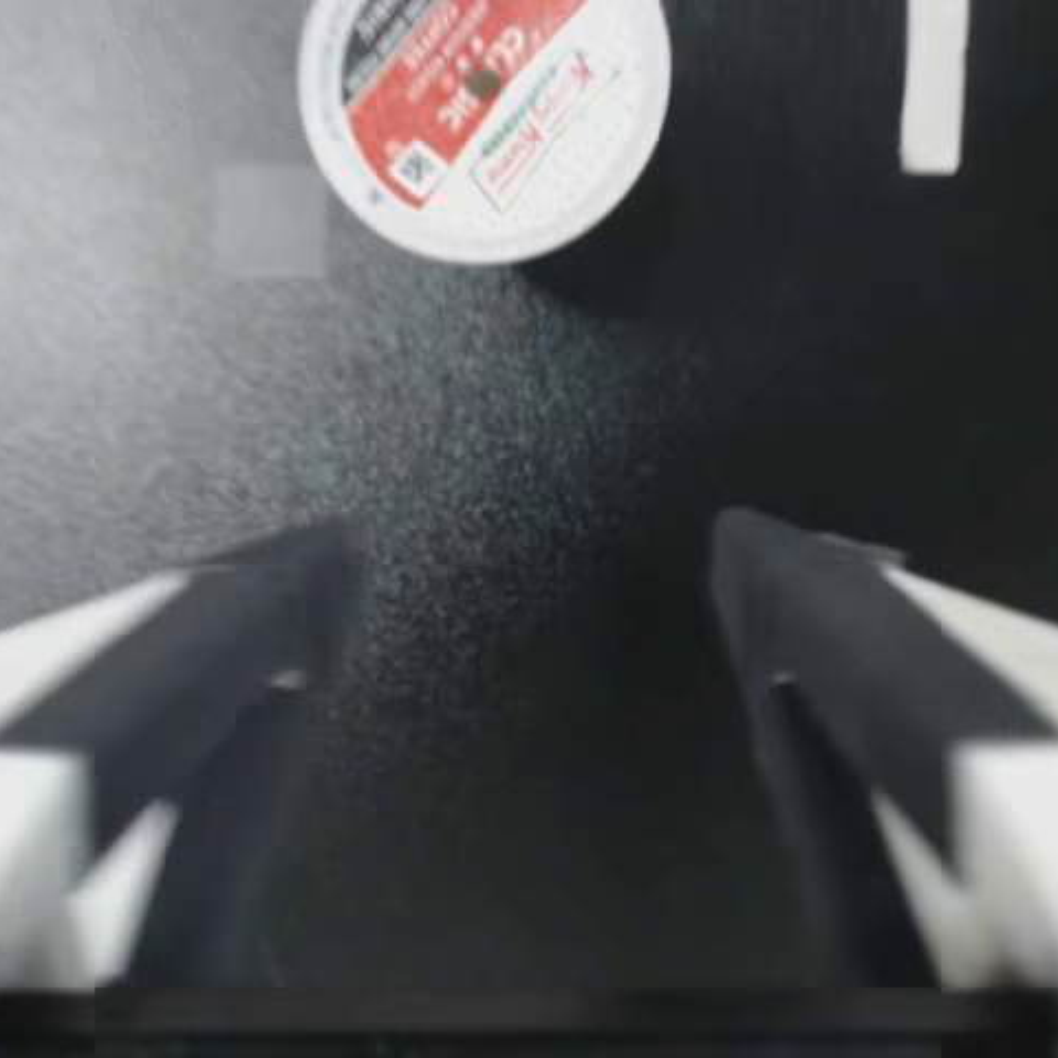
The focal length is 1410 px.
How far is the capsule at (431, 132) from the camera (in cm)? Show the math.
Physical span ≈ 4.8 cm
Endpoints: (307, 132), (660, 132)
Span in pixels = 660 - 307 = 353 px
Distance from the camera = focal length * physical span / span in pixels = 1410 * 4.8 / 353 = 19.2 cm
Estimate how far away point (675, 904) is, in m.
0.23
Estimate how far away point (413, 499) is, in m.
0.23
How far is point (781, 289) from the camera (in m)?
0.22
